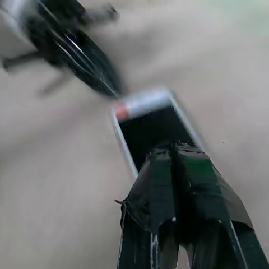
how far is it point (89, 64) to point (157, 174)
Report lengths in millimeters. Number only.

152

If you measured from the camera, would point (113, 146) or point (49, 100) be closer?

point (113, 146)

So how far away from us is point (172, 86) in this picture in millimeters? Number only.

205

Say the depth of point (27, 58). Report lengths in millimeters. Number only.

241

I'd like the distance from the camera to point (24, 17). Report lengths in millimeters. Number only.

182

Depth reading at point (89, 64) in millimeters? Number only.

192

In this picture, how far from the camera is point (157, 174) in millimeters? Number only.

67

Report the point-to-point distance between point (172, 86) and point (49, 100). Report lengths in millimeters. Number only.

115

